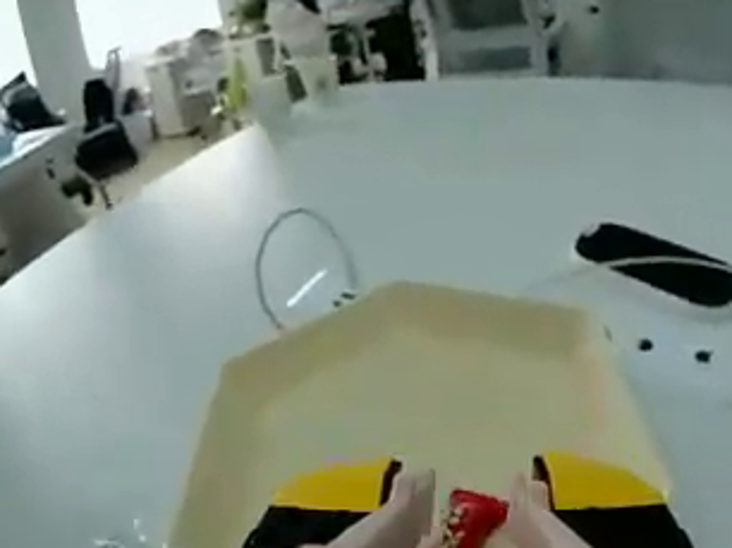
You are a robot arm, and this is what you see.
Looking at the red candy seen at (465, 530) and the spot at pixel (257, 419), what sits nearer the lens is the red candy seen at (465, 530).
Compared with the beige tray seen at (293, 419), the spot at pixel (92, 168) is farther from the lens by 173.1 centimeters.
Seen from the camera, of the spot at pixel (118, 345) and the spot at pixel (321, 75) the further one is the spot at pixel (321, 75).
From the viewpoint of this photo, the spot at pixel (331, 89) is 85.5 centimeters away.
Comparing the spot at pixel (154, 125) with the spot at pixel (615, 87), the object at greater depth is the spot at pixel (154, 125).
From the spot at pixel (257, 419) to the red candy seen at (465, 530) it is 12.7 centimeters.
